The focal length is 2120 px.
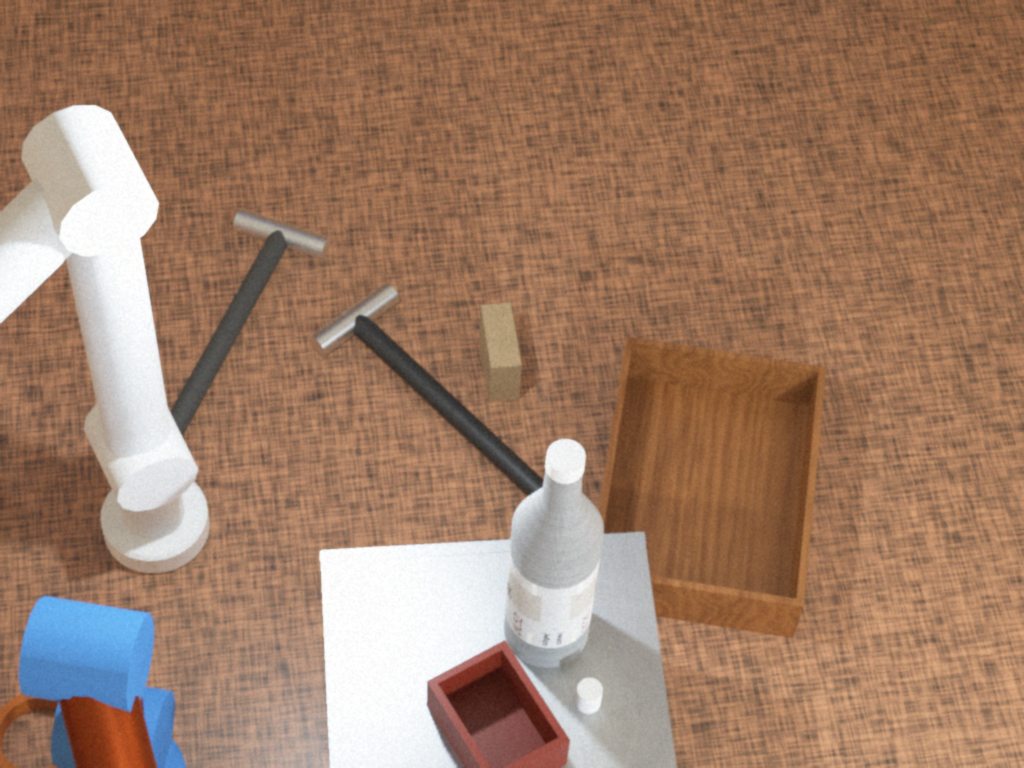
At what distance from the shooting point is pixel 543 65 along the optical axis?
2.60 metres

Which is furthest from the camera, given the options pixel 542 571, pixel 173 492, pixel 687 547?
pixel 687 547

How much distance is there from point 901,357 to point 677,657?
0.46 metres

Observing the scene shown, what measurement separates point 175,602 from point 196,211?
1.661ft

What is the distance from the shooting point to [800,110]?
257.7 cm

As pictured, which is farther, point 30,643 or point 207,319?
point 207,319

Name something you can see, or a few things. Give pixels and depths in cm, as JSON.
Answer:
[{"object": "bin", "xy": [717, 480], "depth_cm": 228.4}, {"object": "hammer", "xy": [421, 381], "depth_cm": 231.3}]

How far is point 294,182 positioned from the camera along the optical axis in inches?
97.90

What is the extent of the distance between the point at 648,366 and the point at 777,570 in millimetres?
270

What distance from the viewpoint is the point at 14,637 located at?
2154 millimetres

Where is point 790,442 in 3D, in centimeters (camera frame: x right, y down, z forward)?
(30.3, 6.4, 231.4)

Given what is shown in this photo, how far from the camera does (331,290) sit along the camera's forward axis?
2.40 meters

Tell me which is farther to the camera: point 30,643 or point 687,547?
point 687,547

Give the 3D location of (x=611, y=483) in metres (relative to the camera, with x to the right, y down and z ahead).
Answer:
(0.107, 0.107, 2.277)

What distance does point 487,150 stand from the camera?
2524mm

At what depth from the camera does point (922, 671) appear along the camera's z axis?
2.17 meters

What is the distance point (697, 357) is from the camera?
229.8 centimetres

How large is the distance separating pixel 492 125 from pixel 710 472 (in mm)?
535
